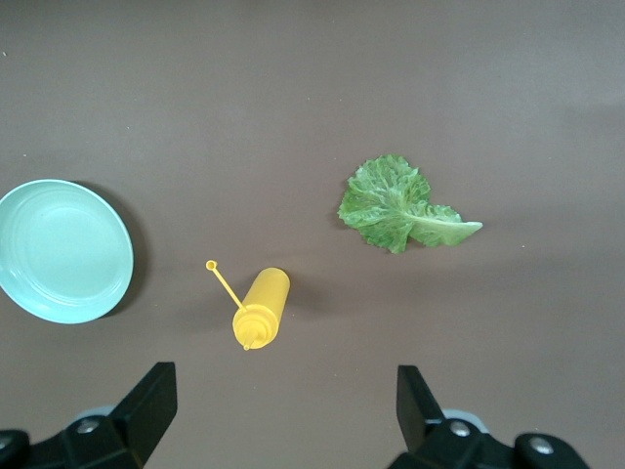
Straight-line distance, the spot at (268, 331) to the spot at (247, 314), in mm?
27

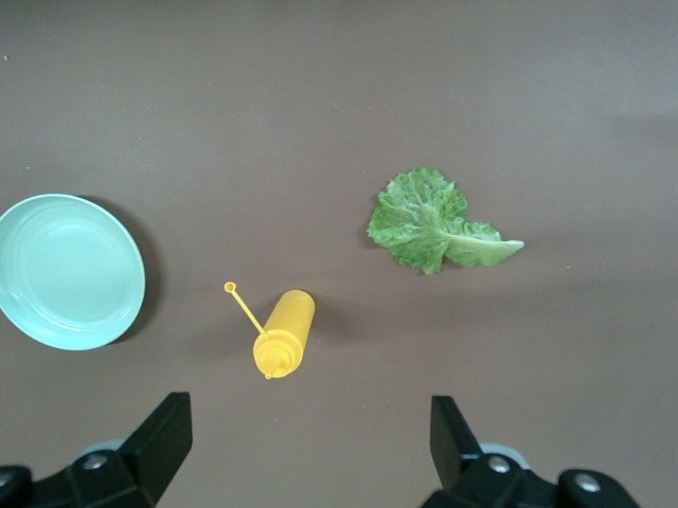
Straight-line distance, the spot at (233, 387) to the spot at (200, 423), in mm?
75

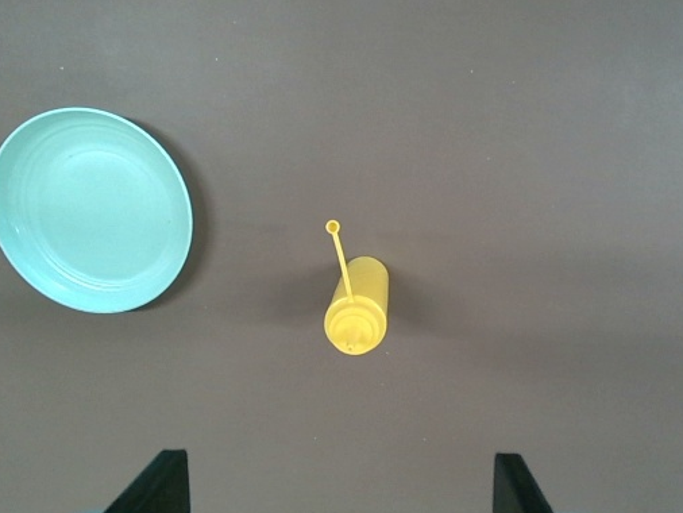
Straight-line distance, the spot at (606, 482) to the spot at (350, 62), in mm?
530

